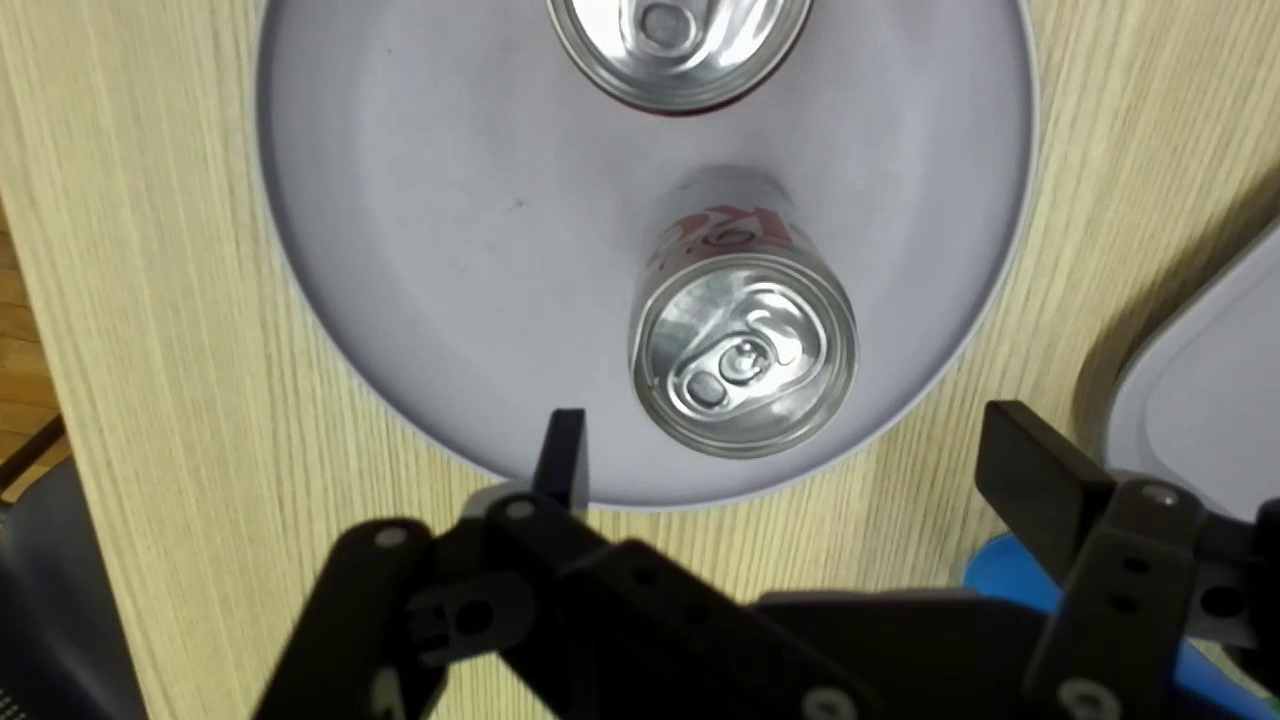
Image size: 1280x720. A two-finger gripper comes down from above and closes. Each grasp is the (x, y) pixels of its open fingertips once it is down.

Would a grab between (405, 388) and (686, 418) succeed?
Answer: No

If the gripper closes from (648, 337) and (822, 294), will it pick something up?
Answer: No

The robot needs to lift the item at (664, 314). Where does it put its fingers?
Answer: [[597, 345], [877, 286]]

